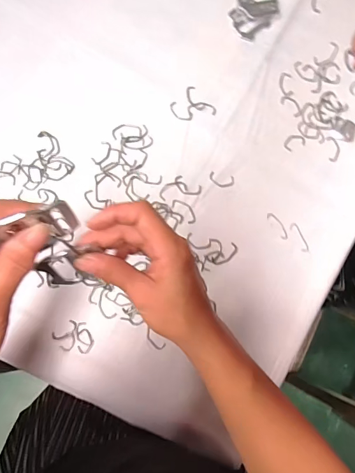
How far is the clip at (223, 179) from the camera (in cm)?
51.7
